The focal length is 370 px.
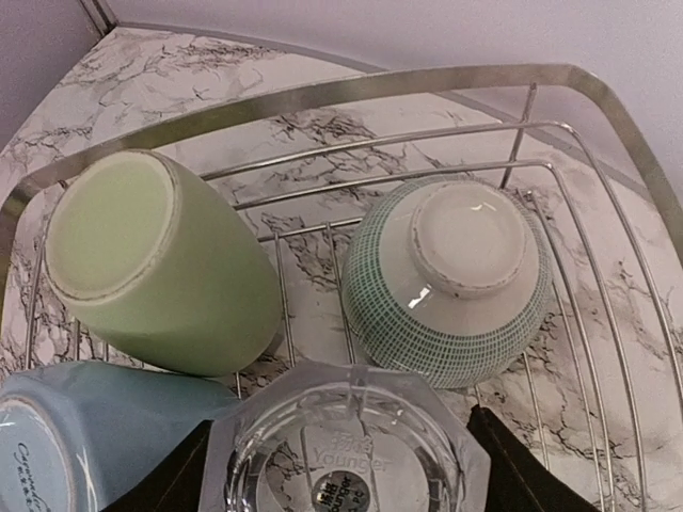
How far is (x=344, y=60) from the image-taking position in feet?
1.000

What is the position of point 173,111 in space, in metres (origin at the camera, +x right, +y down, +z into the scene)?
(-0.146, -0.130, 0.299)

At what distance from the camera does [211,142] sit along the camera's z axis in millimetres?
276

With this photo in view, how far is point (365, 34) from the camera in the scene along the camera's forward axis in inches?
11.22

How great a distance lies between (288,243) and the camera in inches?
9.27

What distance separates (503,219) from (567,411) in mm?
137

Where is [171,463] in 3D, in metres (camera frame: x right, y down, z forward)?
(-0.035, 0.046, 0.066)

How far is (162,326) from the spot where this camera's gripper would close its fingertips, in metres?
0.063

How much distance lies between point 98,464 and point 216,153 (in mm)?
245

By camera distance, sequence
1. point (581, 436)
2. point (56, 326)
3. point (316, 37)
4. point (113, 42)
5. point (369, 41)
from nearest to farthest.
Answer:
point (581, 436), point (56, 326), point (369, 41), point (316, 37), point (113, 42)

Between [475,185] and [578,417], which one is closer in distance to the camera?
[475,185]

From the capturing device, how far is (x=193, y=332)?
0.117 meters

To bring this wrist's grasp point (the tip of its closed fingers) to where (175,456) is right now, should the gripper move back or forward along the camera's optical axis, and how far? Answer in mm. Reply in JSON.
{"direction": "back", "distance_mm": 25}

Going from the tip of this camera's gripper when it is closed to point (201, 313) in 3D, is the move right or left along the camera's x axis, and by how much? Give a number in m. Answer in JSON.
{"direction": "left", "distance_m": 0.044}

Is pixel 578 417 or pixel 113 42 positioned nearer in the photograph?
pixel 578 417

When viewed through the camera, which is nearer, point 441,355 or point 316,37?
point 441,355

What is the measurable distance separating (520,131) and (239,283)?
0.156m

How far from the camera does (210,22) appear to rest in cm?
35.5

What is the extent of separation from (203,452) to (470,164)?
24.1cm

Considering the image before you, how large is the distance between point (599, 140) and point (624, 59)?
0.078 metres

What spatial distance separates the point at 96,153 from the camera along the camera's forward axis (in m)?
0.139

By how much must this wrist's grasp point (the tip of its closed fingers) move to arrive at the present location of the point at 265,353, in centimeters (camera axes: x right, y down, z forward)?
(-4.1, 0.7, 11.6)

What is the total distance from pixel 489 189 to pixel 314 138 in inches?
6.31

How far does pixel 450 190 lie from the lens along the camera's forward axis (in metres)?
0.143

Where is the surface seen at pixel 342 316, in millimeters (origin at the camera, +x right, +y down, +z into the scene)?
(5, 37, 214)

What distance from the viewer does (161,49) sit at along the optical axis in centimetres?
34.7

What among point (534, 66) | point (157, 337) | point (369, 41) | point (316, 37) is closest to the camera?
point (157, 337)
